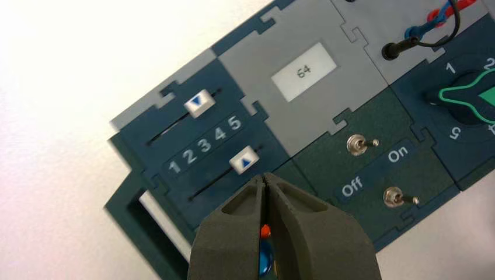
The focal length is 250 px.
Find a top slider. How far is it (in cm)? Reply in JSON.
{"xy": [200, 103], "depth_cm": 18.9}
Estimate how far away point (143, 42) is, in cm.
28.4
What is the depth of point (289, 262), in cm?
10.2
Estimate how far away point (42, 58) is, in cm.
28.2
